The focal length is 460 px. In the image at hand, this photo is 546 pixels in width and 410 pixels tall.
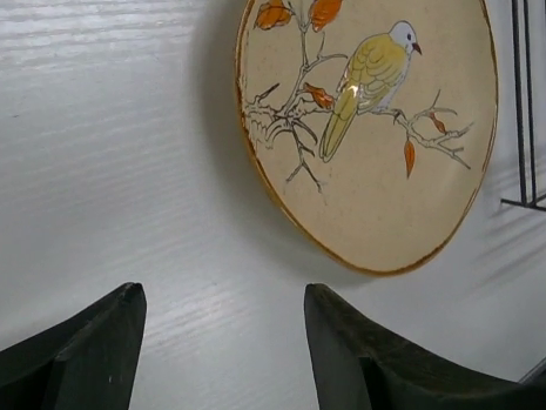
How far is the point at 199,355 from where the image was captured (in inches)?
8.48

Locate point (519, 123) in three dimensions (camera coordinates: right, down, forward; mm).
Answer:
(193, -63, 378)

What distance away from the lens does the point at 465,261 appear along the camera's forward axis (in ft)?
1.132

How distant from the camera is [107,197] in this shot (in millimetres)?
189

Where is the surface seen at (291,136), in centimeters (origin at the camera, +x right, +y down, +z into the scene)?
(0.9, -3.4, 23.5)

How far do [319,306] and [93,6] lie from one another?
150mm

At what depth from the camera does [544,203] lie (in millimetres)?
410

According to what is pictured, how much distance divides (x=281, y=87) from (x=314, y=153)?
3.8cm

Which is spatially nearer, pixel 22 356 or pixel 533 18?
pixel 22 356

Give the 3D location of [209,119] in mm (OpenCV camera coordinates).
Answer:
(-30, -40, 217)

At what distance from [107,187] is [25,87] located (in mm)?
48

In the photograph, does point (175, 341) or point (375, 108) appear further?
point (375, 108)

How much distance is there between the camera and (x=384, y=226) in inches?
10.81

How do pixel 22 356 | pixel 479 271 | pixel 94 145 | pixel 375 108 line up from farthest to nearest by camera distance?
pixel 479 271 → pixel 375 108 → pixel 94 145 → pixel 22 356

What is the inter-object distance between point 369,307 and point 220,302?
0.107 meters

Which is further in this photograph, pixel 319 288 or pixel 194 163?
pixel 194 163

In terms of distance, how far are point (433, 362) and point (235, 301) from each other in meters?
0.154

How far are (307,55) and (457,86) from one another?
121 mm

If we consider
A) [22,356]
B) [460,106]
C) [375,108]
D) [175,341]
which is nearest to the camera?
[22,356]

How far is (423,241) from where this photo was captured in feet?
0.924

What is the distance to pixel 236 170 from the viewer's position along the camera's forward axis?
0.743ft

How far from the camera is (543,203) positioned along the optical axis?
408 millimetres

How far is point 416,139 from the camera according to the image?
292 millimetres
